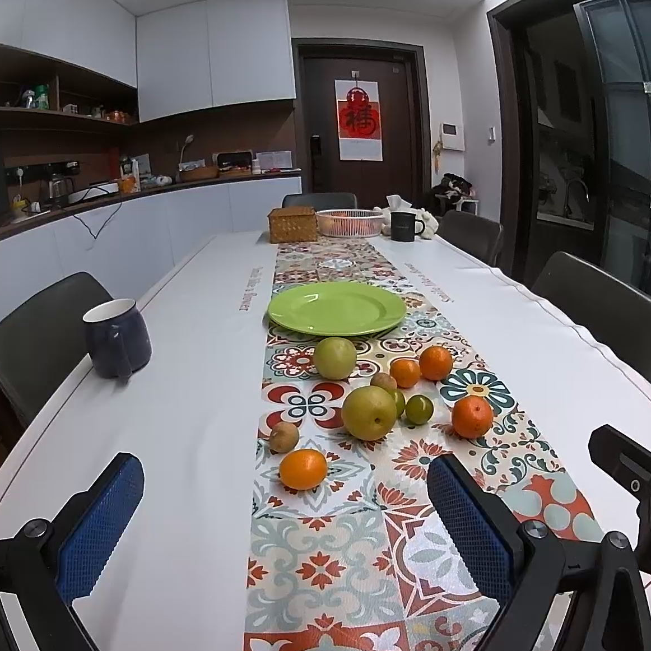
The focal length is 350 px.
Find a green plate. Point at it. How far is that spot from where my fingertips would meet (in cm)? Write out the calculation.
Where the fingertips would meet: pixel (284, 448), depth ~ 13.1 cm
Green plate: pixel (343, 307), depth ~ 56.3 cm
Forward = object depth - fingertip depth = 56.3 - 13.1 = 43.2 cm
Right of the fingertips ~ 9.7 cm
Down from the fingertips ~ -11.9 cm
Straight-line distance = sqrt(forward**2 + right**2 + down**2) = sqrt(43.2**2 + 9.7**2 + (-11.9)**2) = 45.8 cm
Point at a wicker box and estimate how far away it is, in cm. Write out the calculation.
Pixel: (290, 224)
Edges: (269, 225), (316, 223)
Size in pixels = sqrt((316 - 269)**2 + (225 - 223)**2) = 47 px
Physical size ~ 15.3 cm
Depth = focal length * physical size / size in pixels = 350 * 15.3 / 47 = 113.9 cm
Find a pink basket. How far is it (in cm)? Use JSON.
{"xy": [340, 224], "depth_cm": 110.3}
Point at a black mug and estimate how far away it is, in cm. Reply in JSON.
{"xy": [402, 221], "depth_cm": 102.4}
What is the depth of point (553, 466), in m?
0.238
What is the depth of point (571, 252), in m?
1.745
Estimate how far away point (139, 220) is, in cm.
160.2
